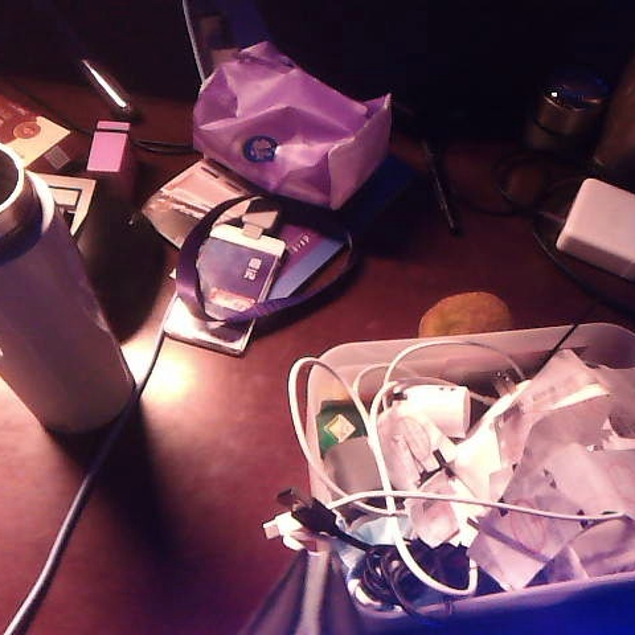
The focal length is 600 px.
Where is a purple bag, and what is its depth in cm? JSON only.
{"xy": [300, 139], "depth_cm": 46.5}
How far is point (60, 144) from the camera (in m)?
0.51
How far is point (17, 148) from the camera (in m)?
0.49
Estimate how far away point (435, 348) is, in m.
0.38
